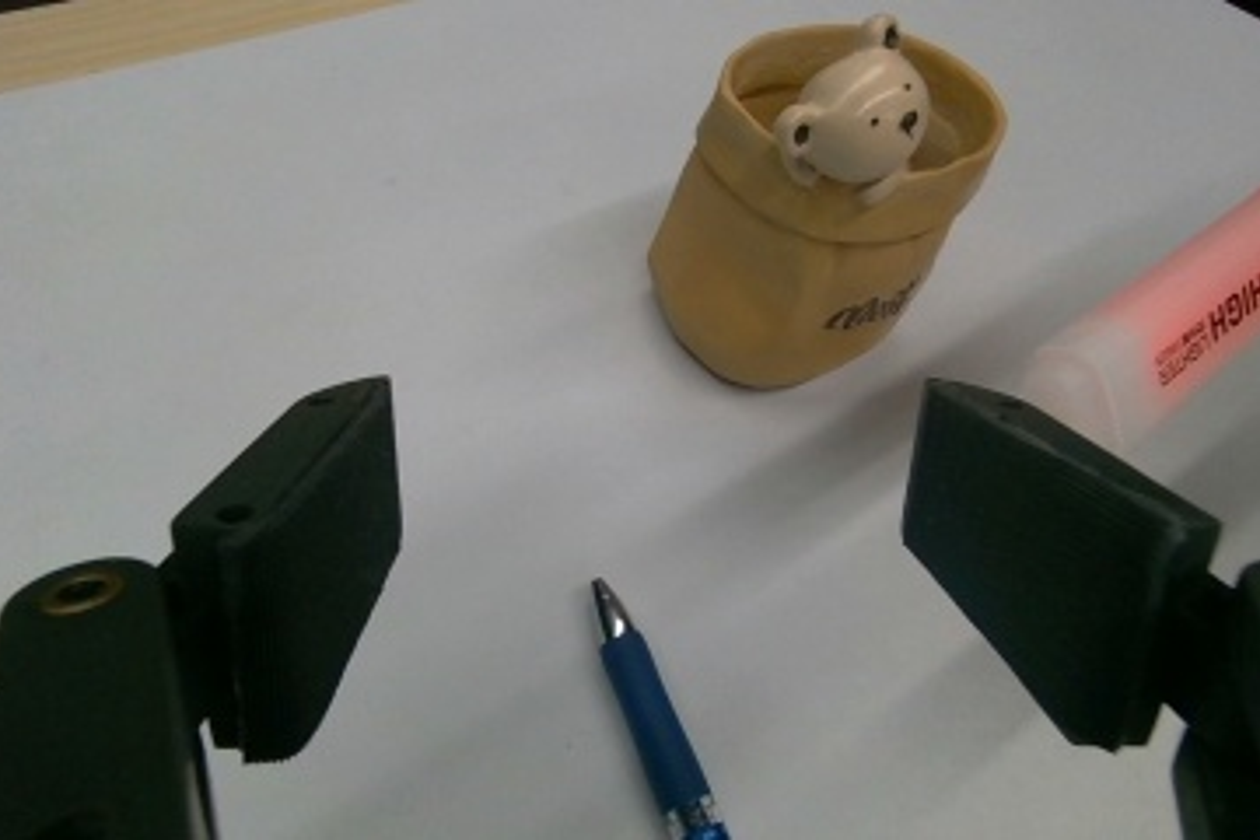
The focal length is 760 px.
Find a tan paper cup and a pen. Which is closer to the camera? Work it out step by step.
Tan paper cup: at (789, 267), depth ≈ 19.6 cm
Pen: at (670, 761), depth ≈ 16.5 cm
Depths: 16.5 < 19.6
Closer to the camera: pen
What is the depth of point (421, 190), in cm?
27.3
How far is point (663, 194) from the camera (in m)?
0.284
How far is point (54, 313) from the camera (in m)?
0.227
